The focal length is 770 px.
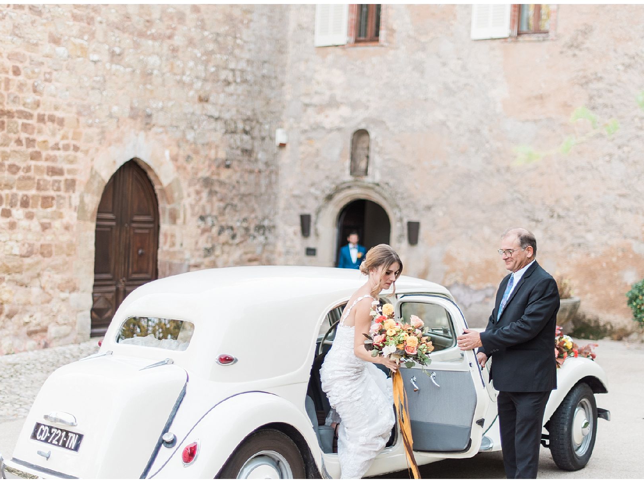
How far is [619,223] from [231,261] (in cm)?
618

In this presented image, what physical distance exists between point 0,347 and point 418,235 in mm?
6760

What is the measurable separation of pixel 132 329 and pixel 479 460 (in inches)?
111

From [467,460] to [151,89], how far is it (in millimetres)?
7634

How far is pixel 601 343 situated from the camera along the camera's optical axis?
1144 centimetres

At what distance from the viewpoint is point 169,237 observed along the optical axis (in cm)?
1187

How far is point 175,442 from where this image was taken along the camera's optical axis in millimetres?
3543

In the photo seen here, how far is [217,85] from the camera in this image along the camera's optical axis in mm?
12289

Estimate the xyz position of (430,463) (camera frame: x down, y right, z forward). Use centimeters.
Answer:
(153, 75, 531)

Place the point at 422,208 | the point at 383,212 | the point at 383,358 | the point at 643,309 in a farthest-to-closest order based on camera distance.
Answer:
the point at 383,212 > the point at 422,208 > the point at 643,309 > the point at 383,358

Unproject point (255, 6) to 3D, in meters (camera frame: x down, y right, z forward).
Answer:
(-3.94, -1.11, 12.90)

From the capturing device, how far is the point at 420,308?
11793 millimetres

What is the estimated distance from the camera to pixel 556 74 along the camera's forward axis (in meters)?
12.2

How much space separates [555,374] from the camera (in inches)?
169

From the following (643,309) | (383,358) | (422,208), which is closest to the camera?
(383,358)

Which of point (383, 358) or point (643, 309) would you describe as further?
point (643, 309)

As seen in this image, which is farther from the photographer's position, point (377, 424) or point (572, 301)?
point (572, 301)

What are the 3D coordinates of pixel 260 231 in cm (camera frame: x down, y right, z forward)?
(-17, -108, 1357)

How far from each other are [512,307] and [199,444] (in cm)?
190

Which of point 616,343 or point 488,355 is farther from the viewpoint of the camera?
point 616,343

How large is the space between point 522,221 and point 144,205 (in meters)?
5.96

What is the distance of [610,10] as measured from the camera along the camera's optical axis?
38.6ft

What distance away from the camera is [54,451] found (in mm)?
3629
